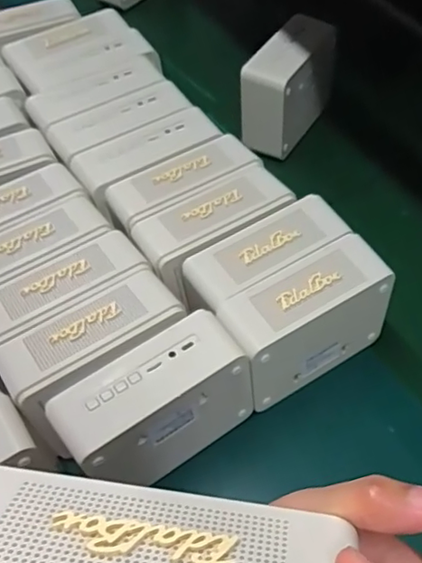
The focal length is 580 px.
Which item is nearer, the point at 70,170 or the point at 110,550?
the point at 110,550

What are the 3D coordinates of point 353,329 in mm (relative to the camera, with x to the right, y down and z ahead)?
(121, 40, 481)

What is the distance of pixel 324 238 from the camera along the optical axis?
1.565 feet

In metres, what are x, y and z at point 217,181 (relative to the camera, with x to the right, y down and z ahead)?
(0.007, -0.086, 0.532)

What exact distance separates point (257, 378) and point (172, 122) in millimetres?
277

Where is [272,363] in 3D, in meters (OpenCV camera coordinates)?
(0.047, 0.063, 0.439)

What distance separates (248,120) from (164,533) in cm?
57.8

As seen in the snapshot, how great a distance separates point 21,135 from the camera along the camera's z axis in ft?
1.967

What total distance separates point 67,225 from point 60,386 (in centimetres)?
15.8

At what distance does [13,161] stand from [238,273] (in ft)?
0.816

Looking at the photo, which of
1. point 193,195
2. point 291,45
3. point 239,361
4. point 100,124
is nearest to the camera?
point 239,361

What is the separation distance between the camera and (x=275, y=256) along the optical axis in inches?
18.53

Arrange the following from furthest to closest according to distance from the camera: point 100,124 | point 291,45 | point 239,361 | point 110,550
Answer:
point 291,45
point 100,124
point 239,361
point 110,550

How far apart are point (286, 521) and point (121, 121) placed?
0.488 m

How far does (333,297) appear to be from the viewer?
43.9 centimetres

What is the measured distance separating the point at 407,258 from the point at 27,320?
0.361 meters

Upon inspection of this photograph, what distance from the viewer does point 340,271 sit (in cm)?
45.1

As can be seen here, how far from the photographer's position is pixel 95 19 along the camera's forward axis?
71.6 cm

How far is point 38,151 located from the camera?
23.08 inches

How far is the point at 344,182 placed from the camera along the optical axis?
679mm

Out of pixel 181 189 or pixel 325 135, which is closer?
pixel 181 189

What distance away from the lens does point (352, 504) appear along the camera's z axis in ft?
0.596

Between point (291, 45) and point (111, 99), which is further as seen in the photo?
point (291, 45)
